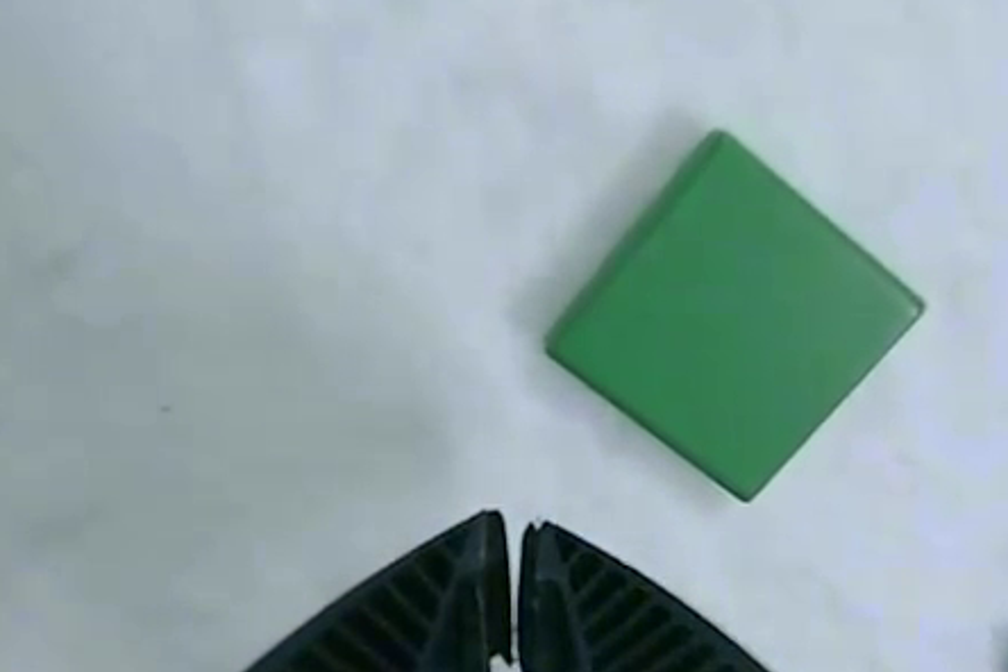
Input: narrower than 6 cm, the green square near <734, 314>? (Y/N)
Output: Y.
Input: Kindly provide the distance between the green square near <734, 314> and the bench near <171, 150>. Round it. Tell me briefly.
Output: approx 8 cm
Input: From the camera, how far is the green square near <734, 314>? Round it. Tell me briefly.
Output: Its depth is about 14 cm.
